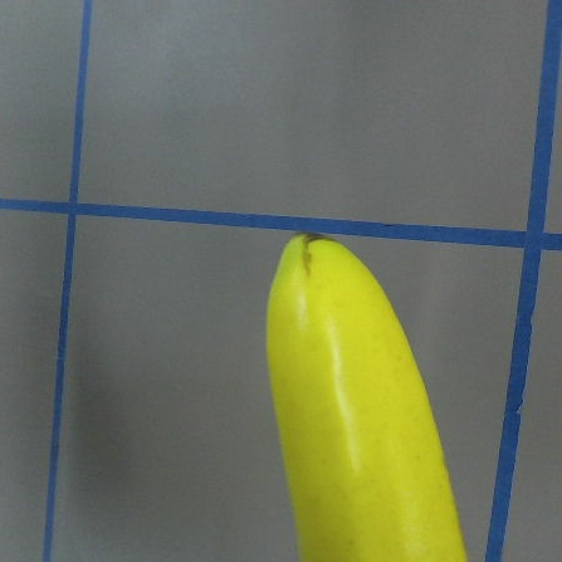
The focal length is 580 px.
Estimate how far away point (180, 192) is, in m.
0.469
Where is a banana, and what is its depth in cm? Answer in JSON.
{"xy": [380, 537], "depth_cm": 13.5}
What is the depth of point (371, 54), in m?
0.395
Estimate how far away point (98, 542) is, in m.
0.515
